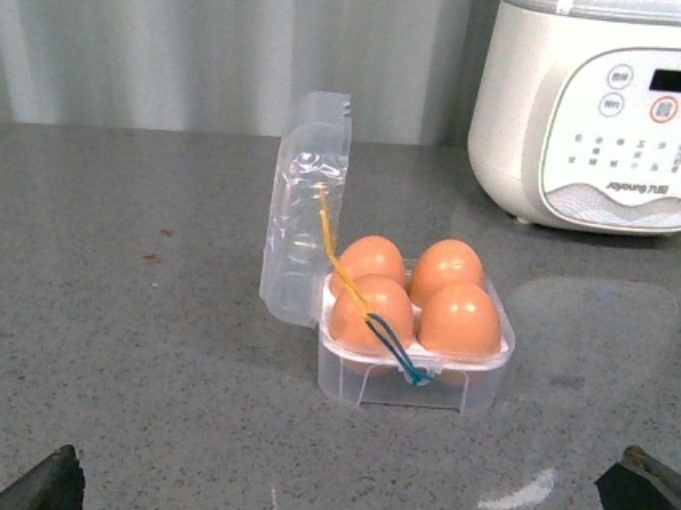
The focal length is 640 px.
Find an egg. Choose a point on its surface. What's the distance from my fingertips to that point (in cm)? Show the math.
Where the fingertips would meet: at (341, 470), depth ≈ 10.2 cm
Egg: at (448, 261), depth ≈ 35.1 cm
Forward = object depth − fingertip depth = 35.1 − 10.2 = 24.9 cm
Right of the fingertips ≈ 8.1 cm
Down from the fingertips ≈ -6.2 cm
Total distance = √(forward² + right² + down²) = √(24.9² + 8.1² + (-6.2)²) = 26.9 cm
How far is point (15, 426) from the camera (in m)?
0.306
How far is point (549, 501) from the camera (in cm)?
28.2
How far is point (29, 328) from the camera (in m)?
0.378
